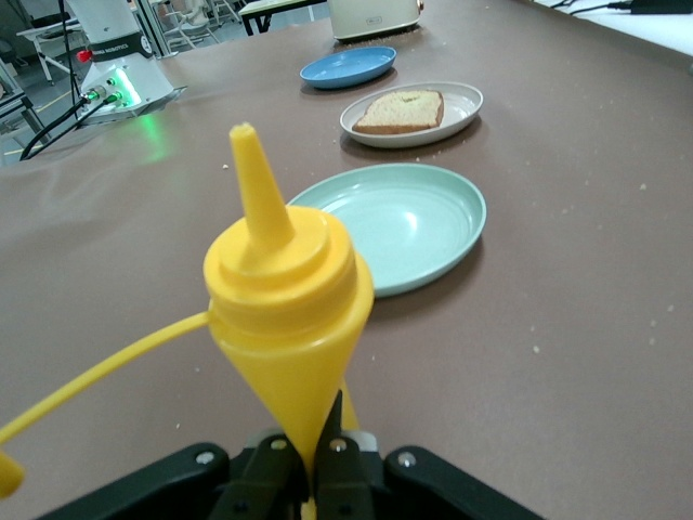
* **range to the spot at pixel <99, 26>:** 90 cm
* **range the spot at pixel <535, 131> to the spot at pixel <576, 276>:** 27 cm
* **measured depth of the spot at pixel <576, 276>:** 31 cm
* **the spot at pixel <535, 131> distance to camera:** 51 cm
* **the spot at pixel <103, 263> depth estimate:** 46 cm
